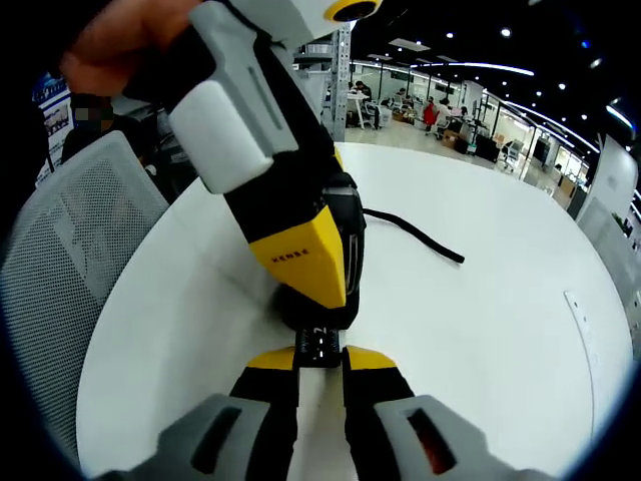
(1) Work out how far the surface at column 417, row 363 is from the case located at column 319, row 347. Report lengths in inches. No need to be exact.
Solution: 3 in
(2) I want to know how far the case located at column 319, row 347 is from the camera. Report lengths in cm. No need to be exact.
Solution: 11 cm
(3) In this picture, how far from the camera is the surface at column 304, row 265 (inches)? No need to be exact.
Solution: 3 in
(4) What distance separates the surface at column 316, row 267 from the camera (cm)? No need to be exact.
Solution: 8 cm
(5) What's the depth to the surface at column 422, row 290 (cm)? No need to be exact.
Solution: 16 cm
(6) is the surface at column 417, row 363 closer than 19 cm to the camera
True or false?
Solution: true
